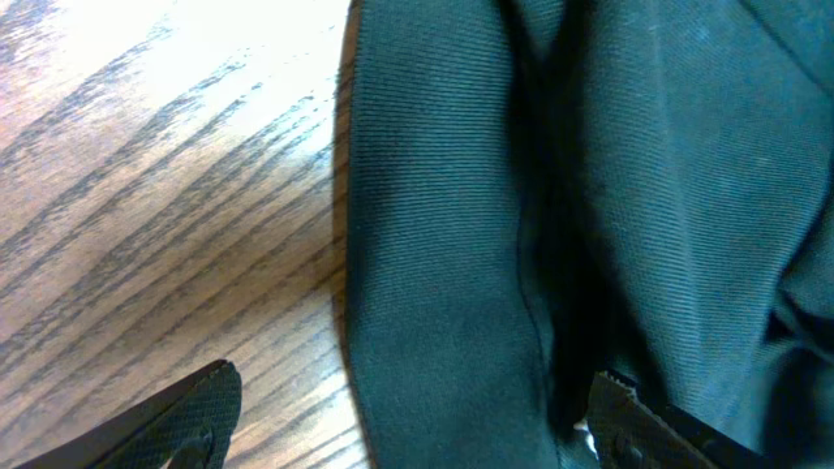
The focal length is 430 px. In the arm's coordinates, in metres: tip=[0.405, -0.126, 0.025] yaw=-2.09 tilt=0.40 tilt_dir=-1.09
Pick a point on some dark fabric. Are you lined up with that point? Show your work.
Dark fabric: at (708, 72)
Going straight down, the gripper lands at: (394, 342)
Error right in the image ≈ 0.086 m
Error up in the image ≈ 0.077 m
Image right, in the arm's axes = (cos(yaw), sin(yaw)) = (cos(-2.09), sin(-2.09)) = (-0.496, -0.868)
Image up, in the arm's axes = (-sin(yaw), cos(yaw)) = (0.868, -0.496)
Move = error right * image right + error up * image up = 0.086 * (-0.496, -0.868) + 0.077 * (0.868, -0.496) = (0.024, -0.113) m
Target = tip + move = (0.405, -0.126) + (0.024, -0.113) = (0.429, -0.239) m
Distance to move = sqrt(0.024^2 + (-0.113)^2) = 0.116 m
Lined up (within 0.02 m)? 0.116 >= 0.02, so no
